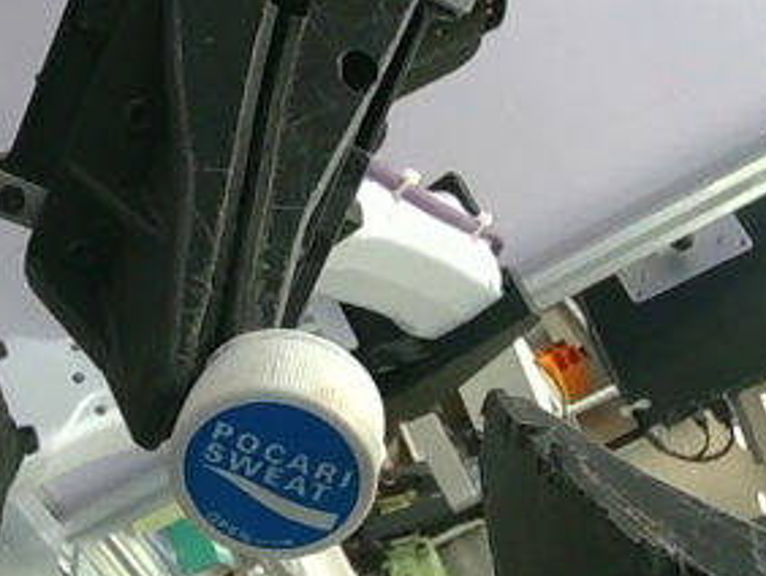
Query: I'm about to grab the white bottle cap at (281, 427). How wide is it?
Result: I'd put it at 2.8 centimeters.
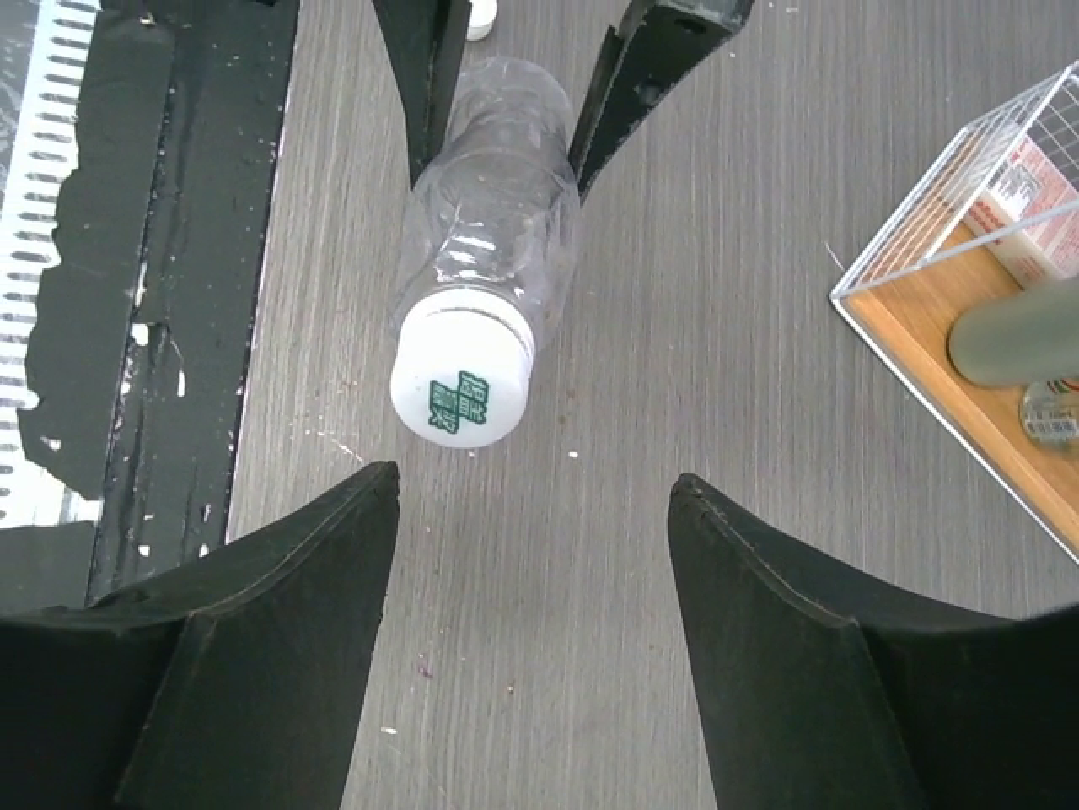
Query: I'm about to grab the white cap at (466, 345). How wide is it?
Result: I'd put it at 2.9 centimeters.
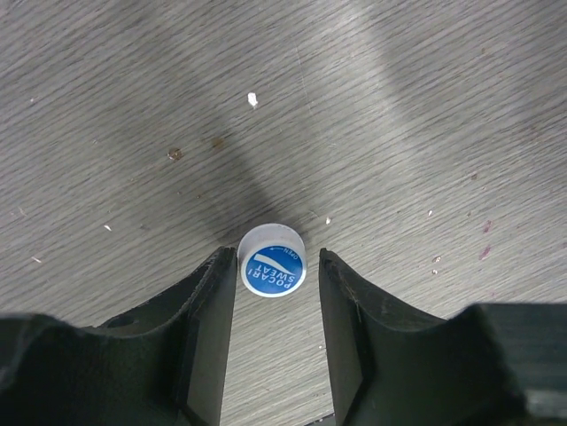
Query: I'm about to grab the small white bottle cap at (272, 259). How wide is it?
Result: I'd put it at 2.7 centimeters.
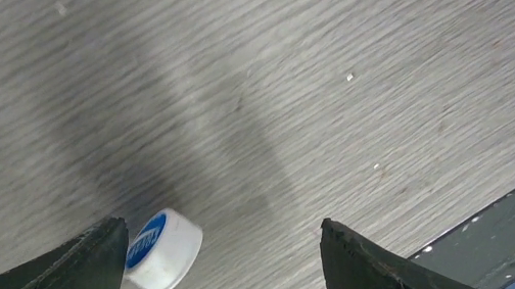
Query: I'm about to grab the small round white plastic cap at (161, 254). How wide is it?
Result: I'd put it at 2.2 centimeters.
